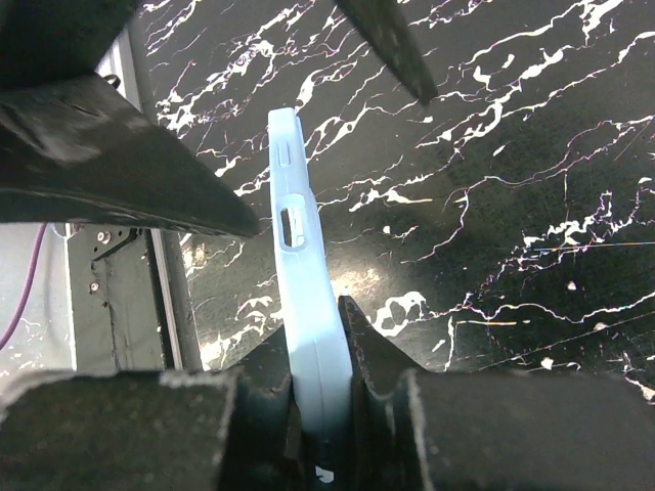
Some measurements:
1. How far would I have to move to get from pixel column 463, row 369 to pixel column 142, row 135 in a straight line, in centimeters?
roughly 22.5 cm
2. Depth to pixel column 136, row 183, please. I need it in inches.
roughly 4.8 in
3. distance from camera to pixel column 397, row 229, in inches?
roughly 11.7 in
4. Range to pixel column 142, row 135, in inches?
roughly 5.4 in
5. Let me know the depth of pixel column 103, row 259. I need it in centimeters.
roughly 43.6 cm
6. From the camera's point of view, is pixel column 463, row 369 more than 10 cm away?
yes
